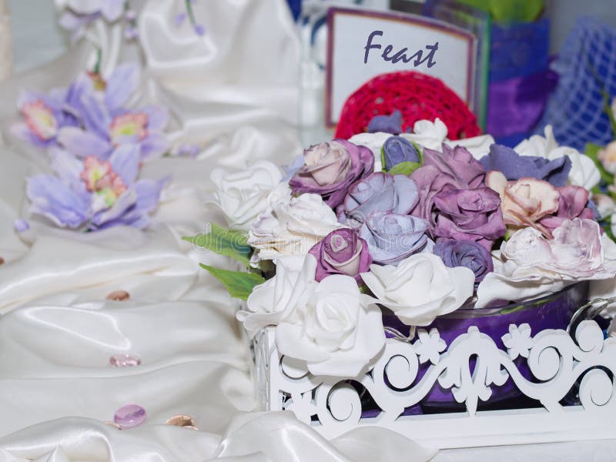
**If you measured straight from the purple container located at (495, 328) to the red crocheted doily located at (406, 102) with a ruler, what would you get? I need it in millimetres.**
221 millimetres.

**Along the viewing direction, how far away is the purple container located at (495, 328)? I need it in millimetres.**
751 millimetres.

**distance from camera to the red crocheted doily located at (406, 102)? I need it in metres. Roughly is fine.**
0.91 metres.

